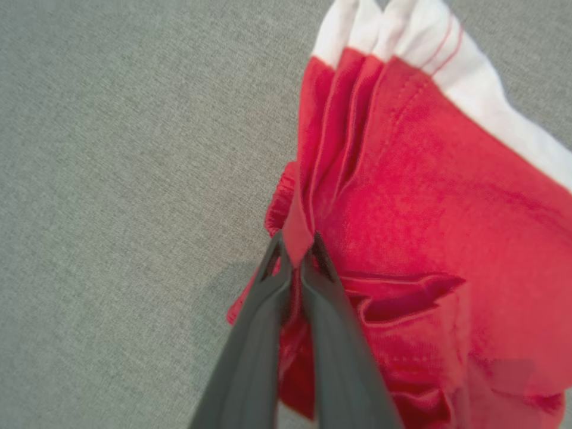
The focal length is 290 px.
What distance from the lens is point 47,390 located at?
0.173 metres

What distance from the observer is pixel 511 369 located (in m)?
0.148

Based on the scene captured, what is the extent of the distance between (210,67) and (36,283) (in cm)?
16.2

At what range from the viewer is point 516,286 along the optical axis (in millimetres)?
149

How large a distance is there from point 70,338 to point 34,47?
177 mm

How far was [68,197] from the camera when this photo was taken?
16.6 centimetres

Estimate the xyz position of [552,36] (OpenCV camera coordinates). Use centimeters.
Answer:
(15.1, -10.2, 15.9)

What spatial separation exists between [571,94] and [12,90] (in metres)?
0.325

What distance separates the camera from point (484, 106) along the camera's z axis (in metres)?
0.157

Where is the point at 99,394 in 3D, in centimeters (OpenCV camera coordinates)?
(-11.0, 10.6, 16.8)

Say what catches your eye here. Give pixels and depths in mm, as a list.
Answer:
- garment [440,238]: 153 mm

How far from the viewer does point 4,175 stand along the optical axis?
171 millimetres

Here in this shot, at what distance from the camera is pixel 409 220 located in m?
0.154

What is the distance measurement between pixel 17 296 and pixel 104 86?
137 millimetres

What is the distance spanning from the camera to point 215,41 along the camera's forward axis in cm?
16.2
